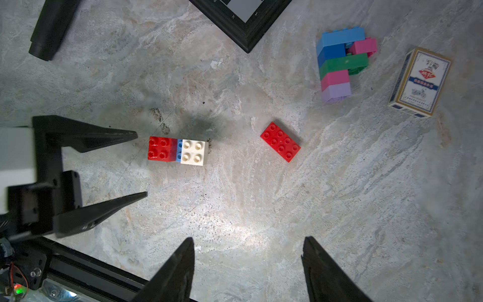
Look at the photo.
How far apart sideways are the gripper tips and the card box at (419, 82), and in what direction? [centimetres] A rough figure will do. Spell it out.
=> right by twenty-seven centimetres
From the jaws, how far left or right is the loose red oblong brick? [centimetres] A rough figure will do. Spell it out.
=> right by five centimetres
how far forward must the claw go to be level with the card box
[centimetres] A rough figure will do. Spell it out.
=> twenty-two centimetres
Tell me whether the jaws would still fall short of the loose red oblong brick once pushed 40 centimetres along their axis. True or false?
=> false
